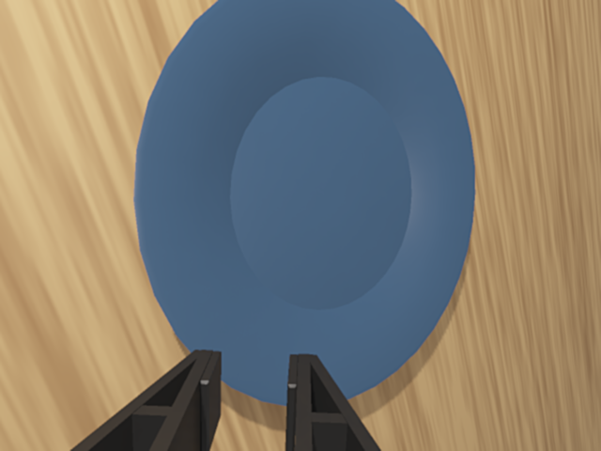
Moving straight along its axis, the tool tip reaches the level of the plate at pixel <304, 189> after 12.5 cm.
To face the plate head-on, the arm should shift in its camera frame up.
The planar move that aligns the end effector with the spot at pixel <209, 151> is 2.8 cm to the left and 5.5 cm up.
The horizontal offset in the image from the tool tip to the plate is 1.2 cm to the right.
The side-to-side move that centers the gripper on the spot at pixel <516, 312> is 18.5 cm to the right.
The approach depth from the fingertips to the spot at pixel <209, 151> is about 9.1 cm.
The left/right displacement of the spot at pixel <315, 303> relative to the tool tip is 1.8 cm to the right.
